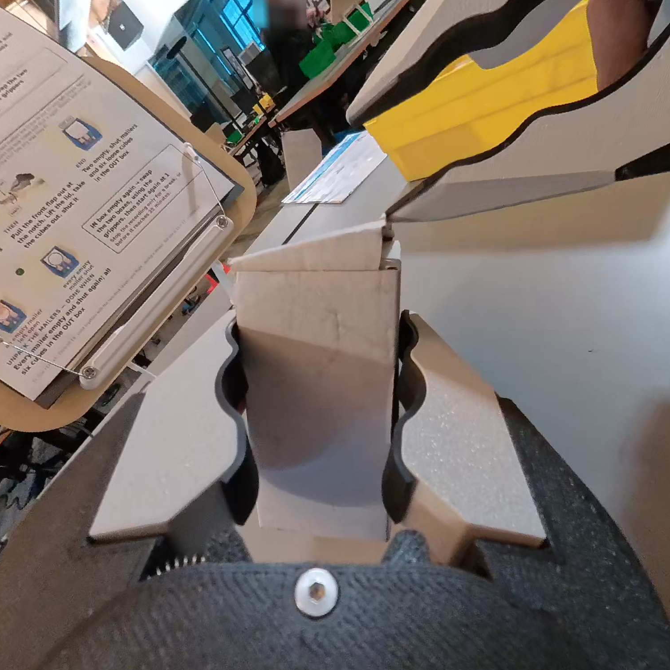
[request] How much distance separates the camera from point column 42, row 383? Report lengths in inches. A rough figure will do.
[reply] From the viewpoint of this photo, point column 42, row 383 is 12 inches away.
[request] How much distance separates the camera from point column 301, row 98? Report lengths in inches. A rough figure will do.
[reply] From the viewpoint of this photo, point column 301, row 98 is 94 inches away.
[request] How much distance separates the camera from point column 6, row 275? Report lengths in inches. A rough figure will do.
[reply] From the viewpoint of this photo, point column 6, row 275 is 12 inches away.
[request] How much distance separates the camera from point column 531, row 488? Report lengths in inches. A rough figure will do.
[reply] From the viewpoint of this photo, point column 531, row 488 is 3 inches away.
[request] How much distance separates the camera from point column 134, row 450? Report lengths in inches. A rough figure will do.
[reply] From the viewpoint of this photo, point column 134, row 450 is 3 inches away.
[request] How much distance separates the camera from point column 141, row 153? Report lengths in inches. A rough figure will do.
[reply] From the viewpoint of this photo, point column 141, row 153 is 14 inches away.
